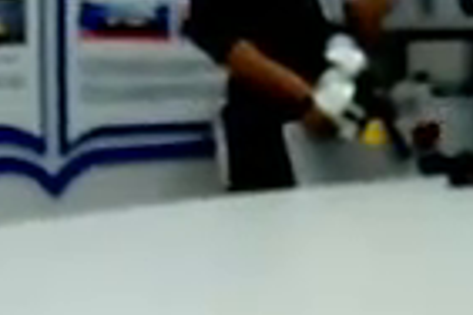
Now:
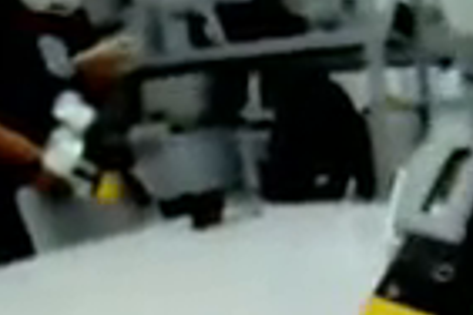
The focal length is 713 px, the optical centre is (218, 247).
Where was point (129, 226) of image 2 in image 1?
[387, 174]
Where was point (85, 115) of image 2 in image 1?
[357, 60]
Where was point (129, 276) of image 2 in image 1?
[383, 216]
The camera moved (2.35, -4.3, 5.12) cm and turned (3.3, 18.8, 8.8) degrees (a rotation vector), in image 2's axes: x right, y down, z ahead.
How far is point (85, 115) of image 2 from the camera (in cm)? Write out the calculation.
Match in image 1: (357, 60)
Lens distortion: too large to triangulate
Depth ≈ 149.8 cm
